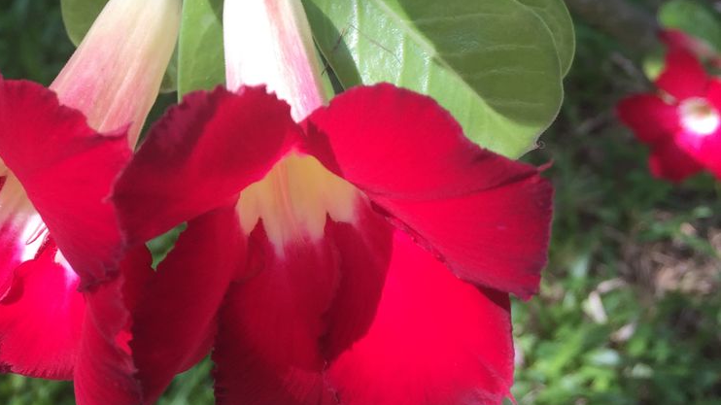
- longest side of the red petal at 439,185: 3.9 cm.
